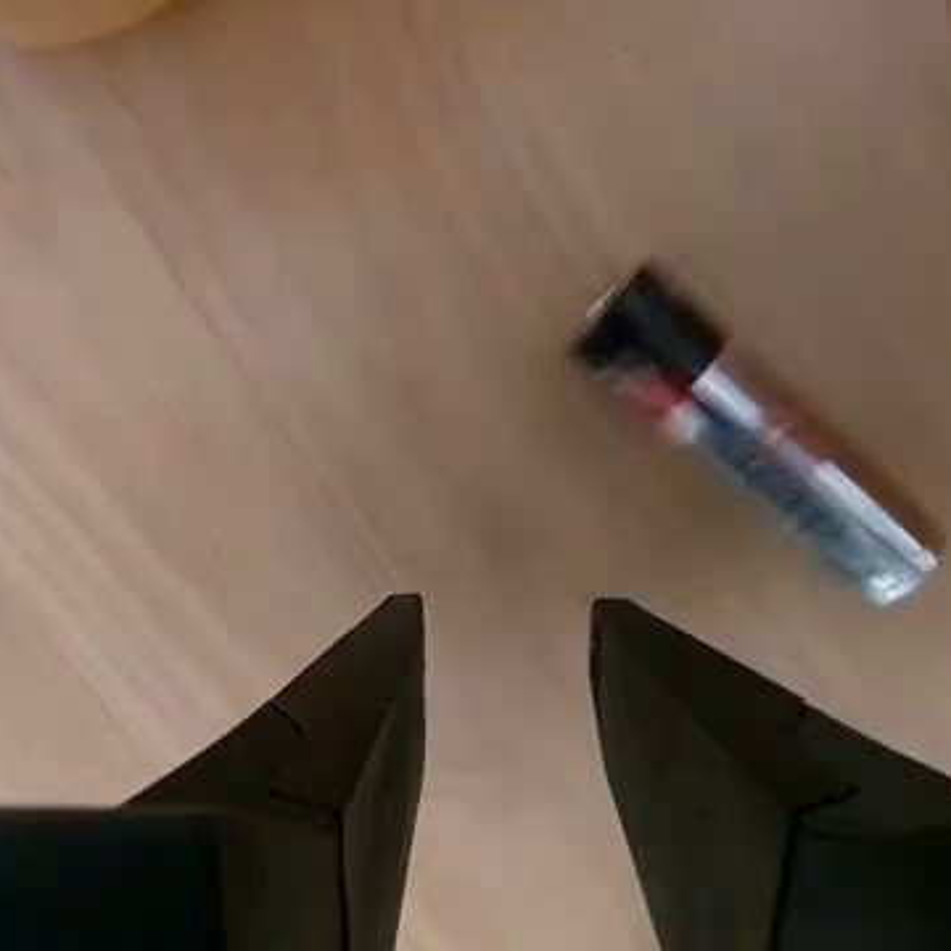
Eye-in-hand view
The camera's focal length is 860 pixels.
What's the sideways correction so the jaws line up with the silver-and-black Energizer battery at (653, 347) (millimeters)? Return JSON. Positive means right.
Answer:
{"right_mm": 15}
Which vertical way does the arm shift, in its camera's picture, to aim straight at the silver-and-black Energizer battery at (653, 347)? Return JSON.
Answer:
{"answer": "up"}
